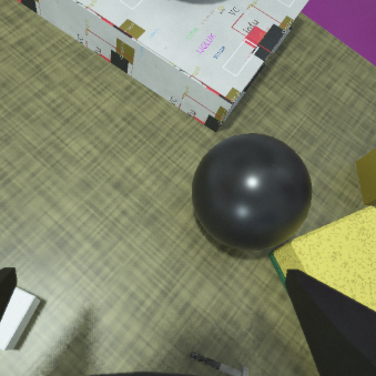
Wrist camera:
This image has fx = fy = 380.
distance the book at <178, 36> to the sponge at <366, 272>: 183 mm
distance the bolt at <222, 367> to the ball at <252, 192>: 98 mm
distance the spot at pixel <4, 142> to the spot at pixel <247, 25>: 181 mm
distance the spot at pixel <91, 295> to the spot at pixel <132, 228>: 45 mm
